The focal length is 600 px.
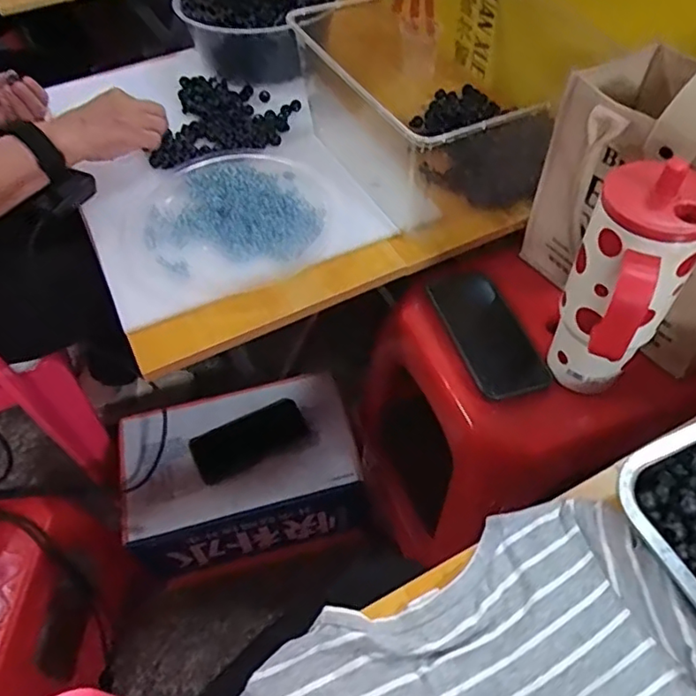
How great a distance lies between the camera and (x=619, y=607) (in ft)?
1.278

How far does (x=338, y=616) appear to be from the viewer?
38.6cm

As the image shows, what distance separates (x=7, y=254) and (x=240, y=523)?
436 millimetres

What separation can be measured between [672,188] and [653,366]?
0.221 m

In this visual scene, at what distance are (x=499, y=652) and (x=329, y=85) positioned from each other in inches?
27.60

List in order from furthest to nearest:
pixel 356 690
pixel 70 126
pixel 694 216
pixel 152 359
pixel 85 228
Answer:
pixel 85 228 > pixel 70 126 > pixel 152 359 > pixel 694 216 > pixel 356 690

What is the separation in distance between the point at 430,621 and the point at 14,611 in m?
0.522

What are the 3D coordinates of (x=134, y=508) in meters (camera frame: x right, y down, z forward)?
(-0.279, 0.210, 0.779)

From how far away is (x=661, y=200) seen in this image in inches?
17.22

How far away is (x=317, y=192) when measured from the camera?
69.9 cm

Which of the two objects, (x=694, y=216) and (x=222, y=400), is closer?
(x=694, y=216)

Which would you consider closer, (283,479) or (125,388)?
(283,479)

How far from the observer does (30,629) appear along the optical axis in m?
0.677

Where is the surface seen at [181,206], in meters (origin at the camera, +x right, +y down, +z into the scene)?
(-0.193, -0.165, 0.692)

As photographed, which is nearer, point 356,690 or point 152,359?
point 356,690

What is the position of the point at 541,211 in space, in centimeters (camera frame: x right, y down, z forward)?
(21.2, -14.9, 65.0)

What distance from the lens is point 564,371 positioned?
0.580 m

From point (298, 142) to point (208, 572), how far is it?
63.1 cm

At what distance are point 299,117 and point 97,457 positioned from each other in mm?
597

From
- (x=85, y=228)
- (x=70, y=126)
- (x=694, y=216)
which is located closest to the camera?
(x=694, y=216)

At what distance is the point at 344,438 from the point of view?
0.844m

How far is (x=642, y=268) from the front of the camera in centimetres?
43.1

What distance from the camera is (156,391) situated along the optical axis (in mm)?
1051
